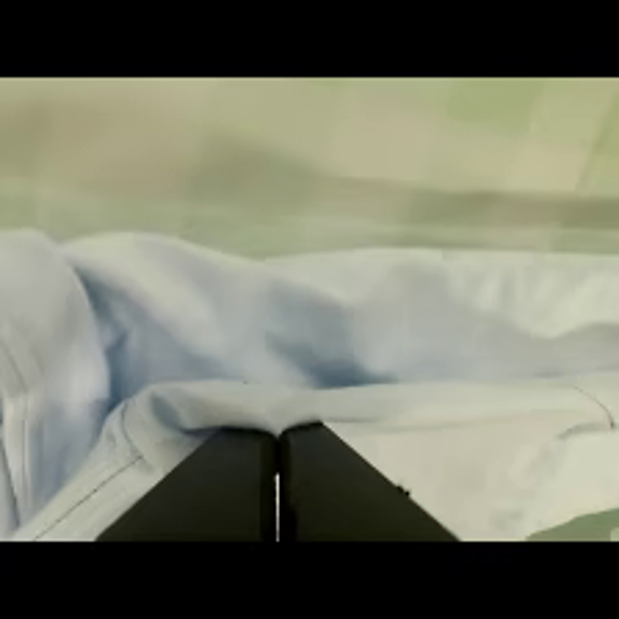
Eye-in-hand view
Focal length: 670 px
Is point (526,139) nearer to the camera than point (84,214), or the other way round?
Point (84,214).
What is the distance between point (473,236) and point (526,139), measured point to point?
About 3.8 centimeters.
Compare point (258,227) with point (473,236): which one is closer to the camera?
Point (258,227).
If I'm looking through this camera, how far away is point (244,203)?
About 19.6 centimeters.
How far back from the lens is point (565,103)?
About 23.8 centimeters.
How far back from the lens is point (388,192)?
About 21.8 centimeters.
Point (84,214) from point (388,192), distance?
About 9.7 centimeters.
